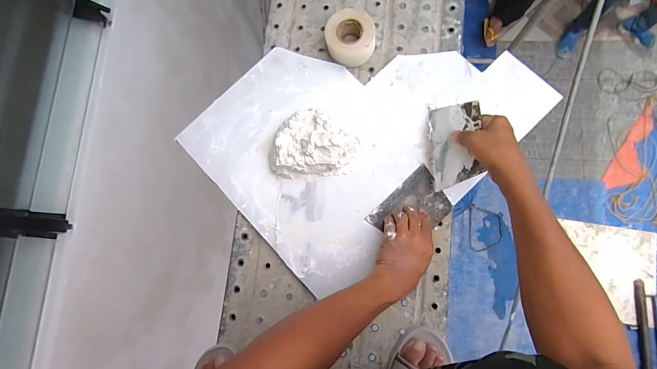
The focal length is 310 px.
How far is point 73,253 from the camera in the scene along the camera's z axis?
3.100 feet

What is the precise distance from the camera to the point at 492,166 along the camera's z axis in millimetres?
446

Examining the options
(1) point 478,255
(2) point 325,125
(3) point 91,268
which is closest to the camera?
(2) point 325,125

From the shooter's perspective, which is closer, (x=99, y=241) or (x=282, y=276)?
(x=282, y=276)

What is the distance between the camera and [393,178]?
62.3cm

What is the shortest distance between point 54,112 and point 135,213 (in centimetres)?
45.3

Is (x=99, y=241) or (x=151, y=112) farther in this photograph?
(x=151, y=112)

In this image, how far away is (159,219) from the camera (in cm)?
135.6

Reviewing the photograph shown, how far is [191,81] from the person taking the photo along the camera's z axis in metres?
1.53

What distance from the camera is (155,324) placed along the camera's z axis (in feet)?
4.53

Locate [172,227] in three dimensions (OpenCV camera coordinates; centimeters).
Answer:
(-70.5, 19.9, 144.7)

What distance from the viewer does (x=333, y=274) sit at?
597 millimetres

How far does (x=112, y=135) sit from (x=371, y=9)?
926 millimetres

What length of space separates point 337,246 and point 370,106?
297 mm

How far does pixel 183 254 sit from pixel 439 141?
1402 millimetres

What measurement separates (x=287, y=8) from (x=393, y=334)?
0.75m

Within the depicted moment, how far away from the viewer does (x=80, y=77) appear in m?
0.96

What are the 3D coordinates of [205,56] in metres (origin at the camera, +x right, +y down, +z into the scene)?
(-0.642, -0.668, 1.691)

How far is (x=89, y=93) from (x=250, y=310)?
2.827 feet

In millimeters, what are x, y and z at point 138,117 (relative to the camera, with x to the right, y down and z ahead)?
(-707, -248, 1205)

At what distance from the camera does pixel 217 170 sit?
67.3 cm

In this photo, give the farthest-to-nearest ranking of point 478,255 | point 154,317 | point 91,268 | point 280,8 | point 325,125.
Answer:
point 478,255, point 154,317, point 91,268, point 280,8, point 325,125

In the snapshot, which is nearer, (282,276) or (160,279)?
(282,276)
